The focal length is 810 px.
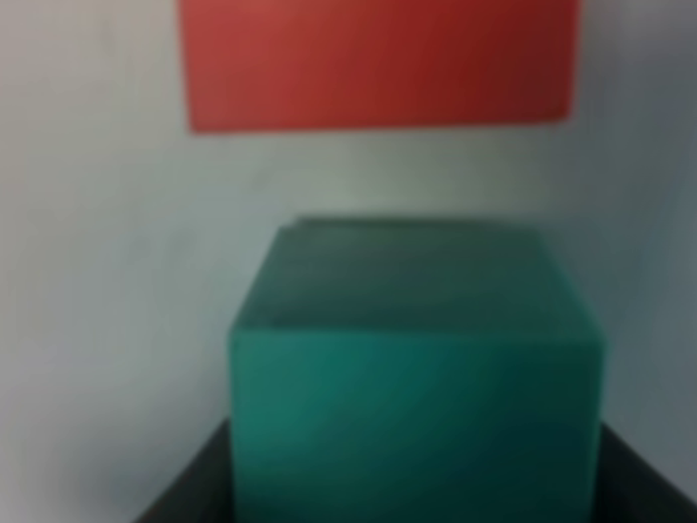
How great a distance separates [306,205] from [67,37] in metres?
0.05

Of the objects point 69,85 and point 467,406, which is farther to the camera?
point 69,85

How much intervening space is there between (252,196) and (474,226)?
0.04m

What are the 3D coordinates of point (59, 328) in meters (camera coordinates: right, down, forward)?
(-0.052, 0.012, 0.147)

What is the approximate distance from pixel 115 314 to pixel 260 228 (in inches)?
1.22

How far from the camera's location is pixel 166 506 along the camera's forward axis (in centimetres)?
10.9

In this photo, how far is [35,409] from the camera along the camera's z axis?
0.504 feet

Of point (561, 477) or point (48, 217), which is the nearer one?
point (561, 477)

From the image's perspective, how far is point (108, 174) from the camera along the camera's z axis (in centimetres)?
13.7

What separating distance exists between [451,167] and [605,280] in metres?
0.04

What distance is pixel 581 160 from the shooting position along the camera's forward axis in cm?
13.6

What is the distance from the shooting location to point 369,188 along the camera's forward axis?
0.14 meters

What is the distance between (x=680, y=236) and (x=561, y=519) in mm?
60

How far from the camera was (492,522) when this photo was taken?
0.348 feet

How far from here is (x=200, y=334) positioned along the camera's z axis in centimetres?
14.8

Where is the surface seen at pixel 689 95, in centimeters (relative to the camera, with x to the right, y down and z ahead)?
(5.6, -2.7, 13.2)

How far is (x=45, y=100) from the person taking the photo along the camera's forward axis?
5.28 inches

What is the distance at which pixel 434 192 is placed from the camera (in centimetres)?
13.8

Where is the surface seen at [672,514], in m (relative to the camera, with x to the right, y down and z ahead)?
(0.042, 0.032, 0.104)

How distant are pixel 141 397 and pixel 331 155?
5.9cm

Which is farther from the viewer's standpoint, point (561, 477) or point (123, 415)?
point (123, 415)
